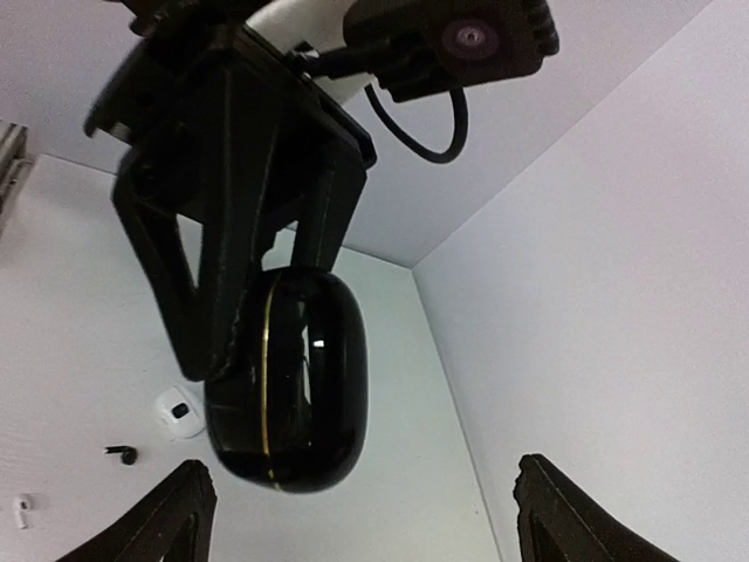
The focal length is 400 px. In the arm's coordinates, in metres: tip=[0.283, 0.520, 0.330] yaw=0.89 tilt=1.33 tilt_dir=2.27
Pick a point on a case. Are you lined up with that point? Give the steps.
Case: at (287, 392)
Spot straight below the gripper: (149, 548)
Gap right in the picture ≈ -0.030 m (as if seen from straight overhead; perspective puts the point's pixel right of the landing spot)
Gap up in the picture ≈ 0.012 m
Picture right, in the arm's axes = (cos(yaw), sin(yaw)) = (cos(0.89), sin(0.89)) = (0.629, 0.777)
Picture up, in the arm's axes = (-sin(yaw), cos(yaw)) = (-0.777, 0.629)
Move = gap right × picture right + gap up × picture up = -0.030 × (0.629, 0.777) + 0.012 × (-0.777, 0.629) = (-0.028, -0.016) m
Target = tip + move = (0.283, 0.520) + (-0.028, -0.016) = (0.255, 0.504) m
Length of the move = √((-0.028)² + (-0.016)²) = 0.032 m
Lined up (within 0.02 m)? 0.032 ≥ 0.02, so no
